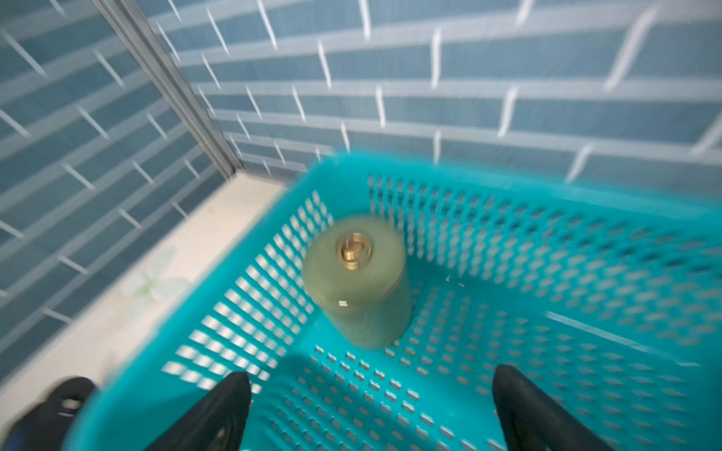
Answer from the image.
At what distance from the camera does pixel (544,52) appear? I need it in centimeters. Pixel (544,52) sits about 18.9 centimeters away.
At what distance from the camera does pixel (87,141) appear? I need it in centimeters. Pixel (87,141) sits about 34.8 centimeters away.
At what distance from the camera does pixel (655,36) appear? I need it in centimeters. Pixel (655,36) sits about 16.1 centimeters away.
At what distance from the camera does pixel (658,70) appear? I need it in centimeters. Pixel (658,70) sits about 17.0 centimeters away.
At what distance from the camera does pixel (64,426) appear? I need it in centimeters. Pixel (64,426) sits about 22.8 centimeters away.
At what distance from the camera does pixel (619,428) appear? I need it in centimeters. Pixel (619,428) sits about 17.1 centimeters away.
